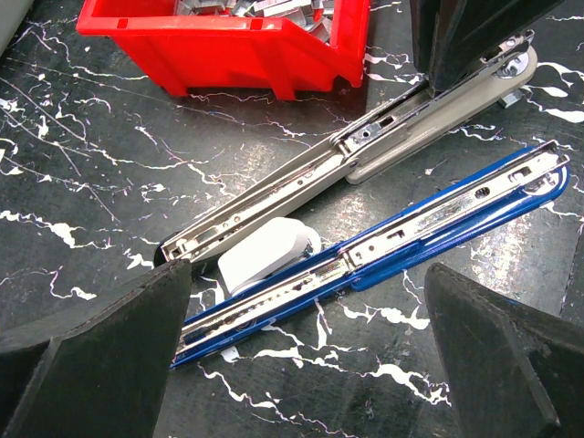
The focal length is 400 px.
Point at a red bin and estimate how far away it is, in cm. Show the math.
Position in the image: (194, 50)
Edges: (122, 50), (364, 50)
Size in pixels = 364 - 122 = 242 px
Physical size ≈ 16.4 cm
Distance from the camera = focal length × physical size / size in pixels = 400 × 16.4 / 242 = 27.1 cm
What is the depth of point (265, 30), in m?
0.222
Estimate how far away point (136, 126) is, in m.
0.318
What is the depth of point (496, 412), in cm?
9.2
